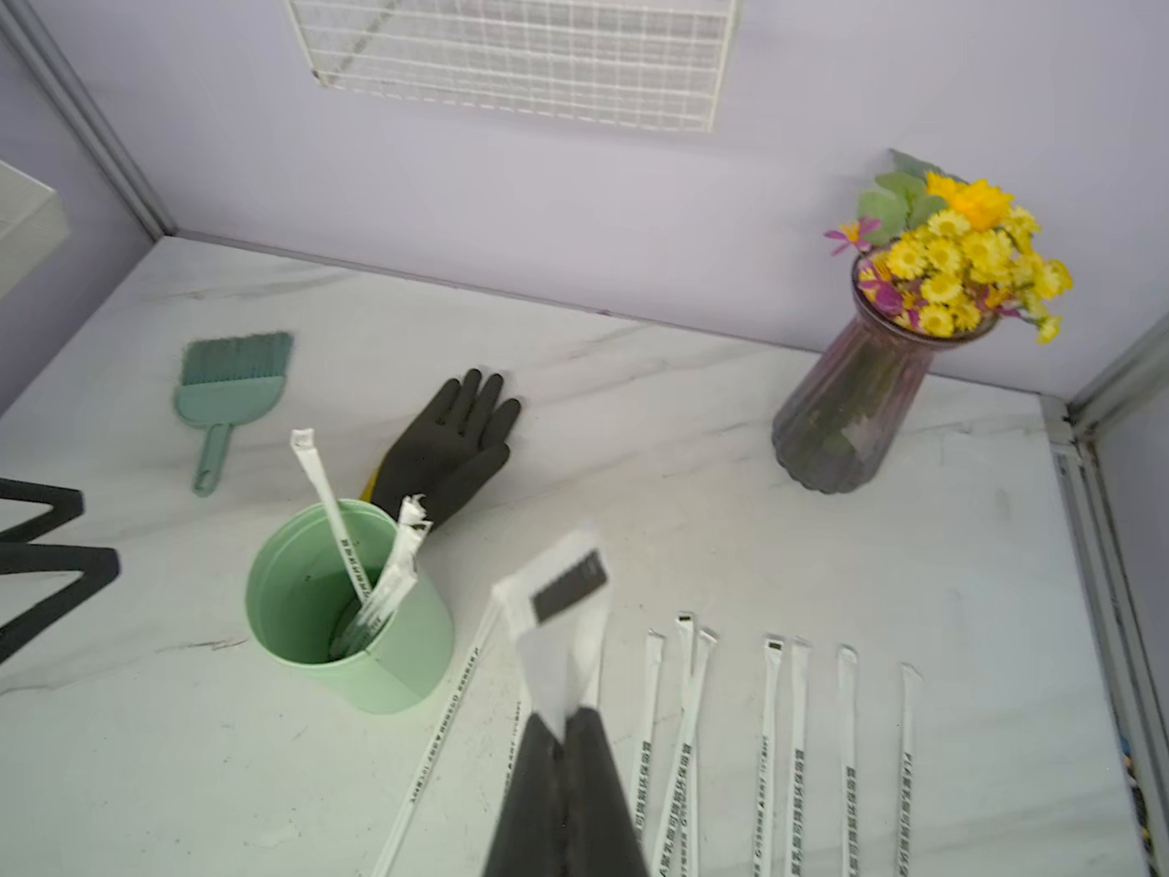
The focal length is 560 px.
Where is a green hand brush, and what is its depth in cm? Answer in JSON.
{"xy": [230, 386], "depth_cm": 63.2}
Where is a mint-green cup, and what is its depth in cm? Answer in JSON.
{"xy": [303, 605], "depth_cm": 41.8}
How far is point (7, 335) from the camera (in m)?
0.64
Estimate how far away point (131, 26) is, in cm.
58.8
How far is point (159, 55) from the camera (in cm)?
60.6
